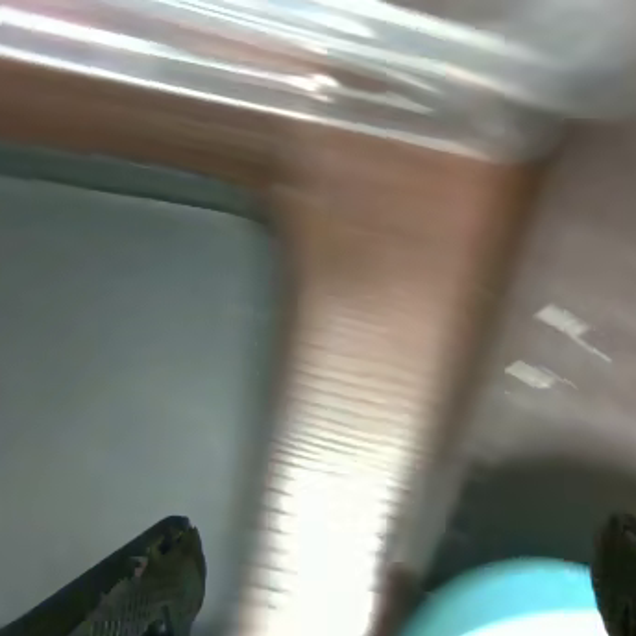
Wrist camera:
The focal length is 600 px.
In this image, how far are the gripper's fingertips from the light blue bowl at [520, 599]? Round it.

4 in.

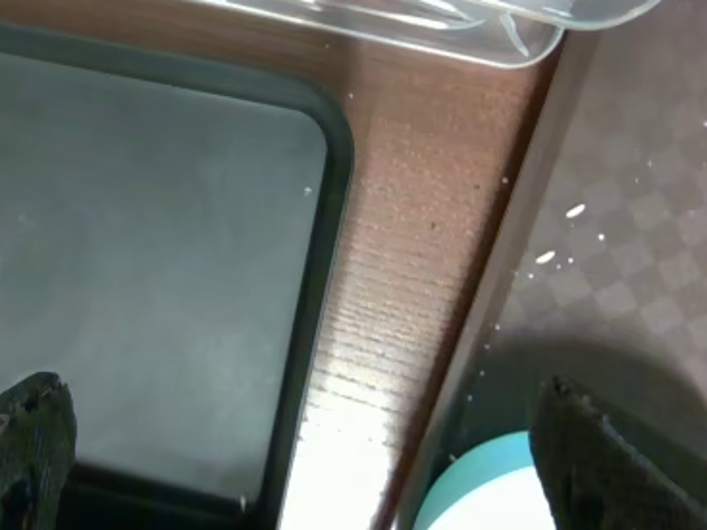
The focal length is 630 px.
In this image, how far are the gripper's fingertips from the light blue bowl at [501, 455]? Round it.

6 in.

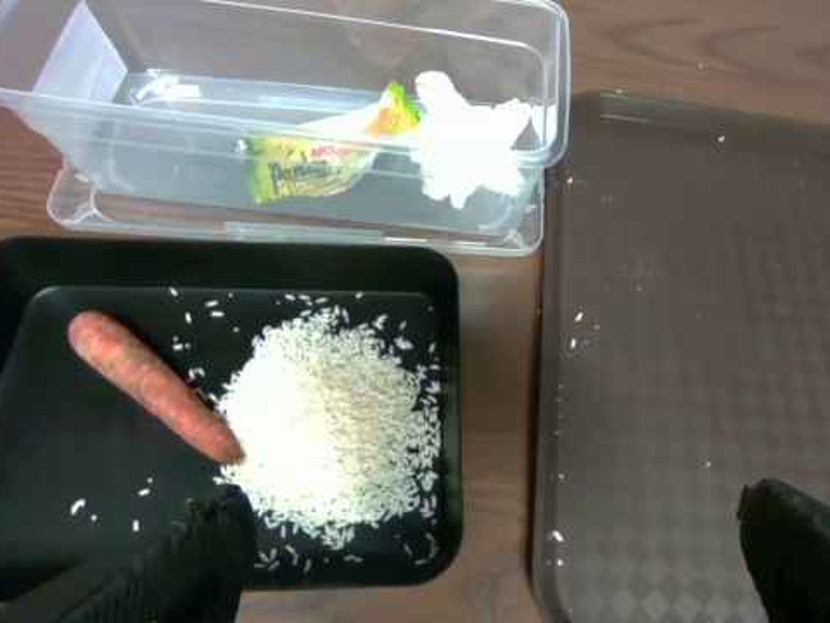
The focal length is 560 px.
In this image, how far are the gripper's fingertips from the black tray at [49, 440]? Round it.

13 in.

